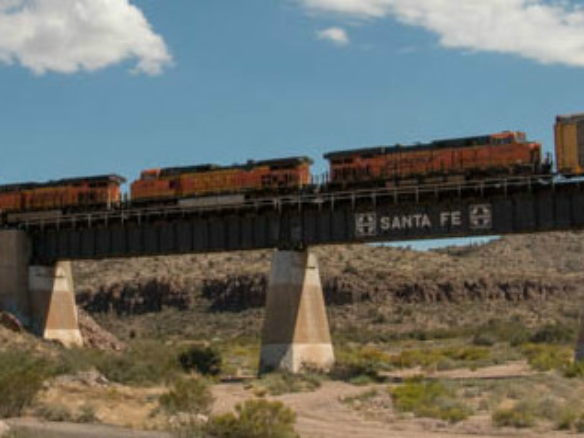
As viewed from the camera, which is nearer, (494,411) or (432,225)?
(494,411)

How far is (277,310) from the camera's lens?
51.6 metres

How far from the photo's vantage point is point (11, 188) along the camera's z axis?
2491 inches

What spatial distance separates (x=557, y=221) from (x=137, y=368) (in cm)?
2194

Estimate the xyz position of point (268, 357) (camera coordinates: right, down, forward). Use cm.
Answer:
(-133, 769, 5105)

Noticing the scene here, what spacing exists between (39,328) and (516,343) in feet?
121

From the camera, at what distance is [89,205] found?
59526 millimetres

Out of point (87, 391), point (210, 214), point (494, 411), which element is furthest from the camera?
point (210, 214)

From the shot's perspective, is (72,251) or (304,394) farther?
(72,251)

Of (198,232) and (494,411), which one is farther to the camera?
(198,232)

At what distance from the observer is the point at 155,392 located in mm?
39927

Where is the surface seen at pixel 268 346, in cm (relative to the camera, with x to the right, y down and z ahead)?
(-134, 712, 5135)

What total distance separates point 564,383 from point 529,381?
163 cm

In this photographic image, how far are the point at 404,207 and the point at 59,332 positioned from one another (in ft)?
80.9

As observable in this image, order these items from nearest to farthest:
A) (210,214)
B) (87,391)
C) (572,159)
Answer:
(87,391), (572,159), (210,214)

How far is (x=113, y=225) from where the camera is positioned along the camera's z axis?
57527 mm

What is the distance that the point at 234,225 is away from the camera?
54129 mm

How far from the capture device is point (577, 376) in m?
37.9

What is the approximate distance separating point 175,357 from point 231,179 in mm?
11210

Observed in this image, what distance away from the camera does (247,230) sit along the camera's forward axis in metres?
53.7

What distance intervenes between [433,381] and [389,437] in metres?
14.7

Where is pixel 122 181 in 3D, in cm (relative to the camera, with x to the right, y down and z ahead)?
(-1123, -250, 6077)

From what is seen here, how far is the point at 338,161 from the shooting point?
178 ft
